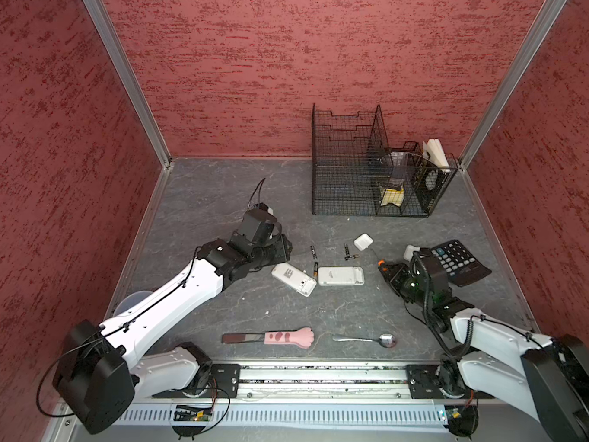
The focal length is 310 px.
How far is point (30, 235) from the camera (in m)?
0.65
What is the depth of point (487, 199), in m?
1.14
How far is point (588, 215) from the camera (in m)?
0.73
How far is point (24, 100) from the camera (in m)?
0.64
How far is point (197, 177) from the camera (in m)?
1.18
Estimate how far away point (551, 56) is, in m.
0.86
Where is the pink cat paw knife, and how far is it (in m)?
(304, 337), 0.796 m
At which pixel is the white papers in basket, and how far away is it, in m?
(432, 150), 0.998 m
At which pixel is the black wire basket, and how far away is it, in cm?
(355, 171), 120.5 cm
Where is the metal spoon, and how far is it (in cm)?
(388, 341), 79.4 cm
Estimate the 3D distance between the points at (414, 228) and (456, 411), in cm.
50.0
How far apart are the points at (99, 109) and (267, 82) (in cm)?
48.8
